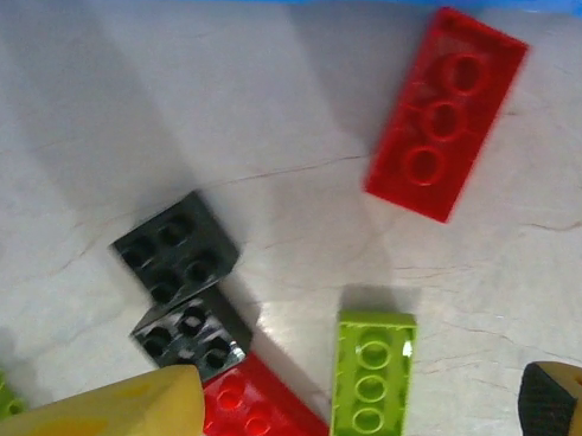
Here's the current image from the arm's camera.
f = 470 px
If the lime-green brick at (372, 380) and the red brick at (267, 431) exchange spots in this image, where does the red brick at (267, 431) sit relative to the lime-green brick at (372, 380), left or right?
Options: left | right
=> right
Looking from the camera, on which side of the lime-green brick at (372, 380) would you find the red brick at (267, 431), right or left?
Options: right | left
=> left
